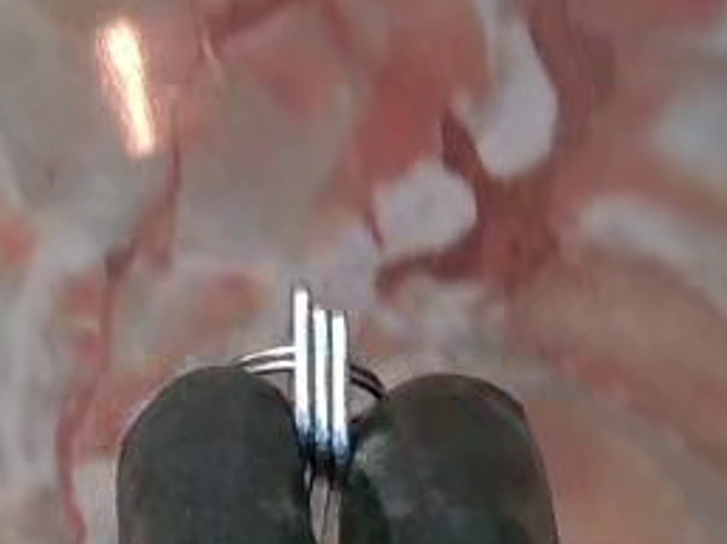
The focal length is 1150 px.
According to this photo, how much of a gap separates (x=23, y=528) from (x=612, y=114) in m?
0.277

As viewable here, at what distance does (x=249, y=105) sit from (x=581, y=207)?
9.2cm

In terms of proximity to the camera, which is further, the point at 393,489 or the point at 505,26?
the point at 505,26

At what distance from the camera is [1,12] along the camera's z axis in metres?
0.335

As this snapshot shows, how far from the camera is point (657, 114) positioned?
0.273 meters

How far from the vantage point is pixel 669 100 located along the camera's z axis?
27.1 centimetres

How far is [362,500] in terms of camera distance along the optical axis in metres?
0.086

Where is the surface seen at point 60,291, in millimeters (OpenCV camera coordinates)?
(-99, 6, 369)

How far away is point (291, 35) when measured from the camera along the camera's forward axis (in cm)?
30.1

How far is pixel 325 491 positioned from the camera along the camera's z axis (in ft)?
0.319

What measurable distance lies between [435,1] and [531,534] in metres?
0.221

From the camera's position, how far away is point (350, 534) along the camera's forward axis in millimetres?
86

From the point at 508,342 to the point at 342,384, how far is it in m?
0.216

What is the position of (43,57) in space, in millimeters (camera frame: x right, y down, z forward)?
(-94, -62, 335)

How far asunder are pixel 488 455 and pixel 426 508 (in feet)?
0.037

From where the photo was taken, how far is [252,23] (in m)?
0.304

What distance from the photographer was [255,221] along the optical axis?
1.077ft

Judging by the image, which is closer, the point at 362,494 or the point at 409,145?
the point at 362,494

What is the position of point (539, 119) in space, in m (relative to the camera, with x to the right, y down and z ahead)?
(0.041, -0.035, 0.284)

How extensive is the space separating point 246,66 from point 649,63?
0.103 metres
